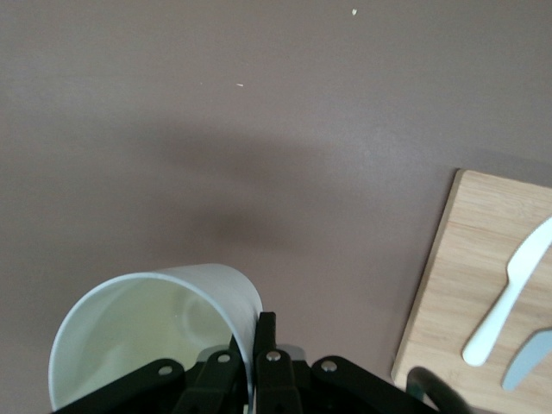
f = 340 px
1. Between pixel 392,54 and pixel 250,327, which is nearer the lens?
pixel 250,327
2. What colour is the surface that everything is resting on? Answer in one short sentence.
The surface is greyish brown.
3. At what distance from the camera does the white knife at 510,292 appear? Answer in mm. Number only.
325
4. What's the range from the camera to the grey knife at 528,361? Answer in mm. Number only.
337
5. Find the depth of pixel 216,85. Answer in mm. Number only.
332
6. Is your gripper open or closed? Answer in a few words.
Closed on a cup's wall.
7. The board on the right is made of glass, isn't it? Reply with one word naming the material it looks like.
Wood
